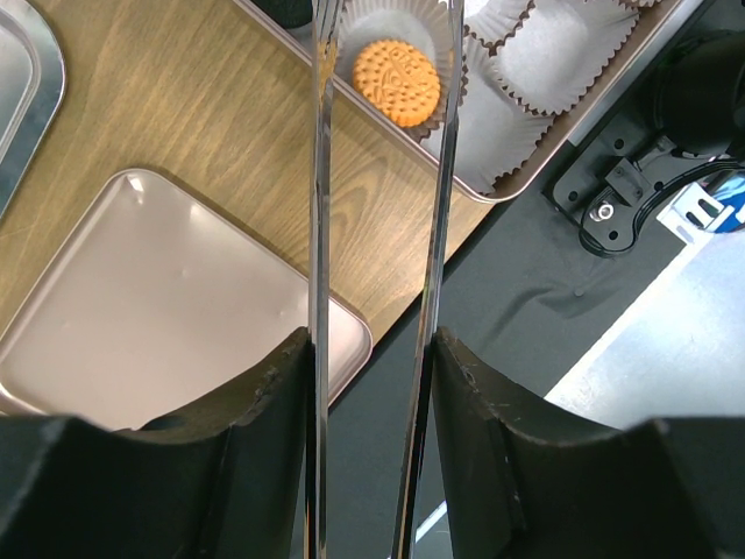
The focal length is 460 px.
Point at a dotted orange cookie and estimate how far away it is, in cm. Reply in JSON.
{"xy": [394, 76], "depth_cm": 23.9}
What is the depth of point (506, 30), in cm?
23.3
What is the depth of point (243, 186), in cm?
26.9
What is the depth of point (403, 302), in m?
0.30
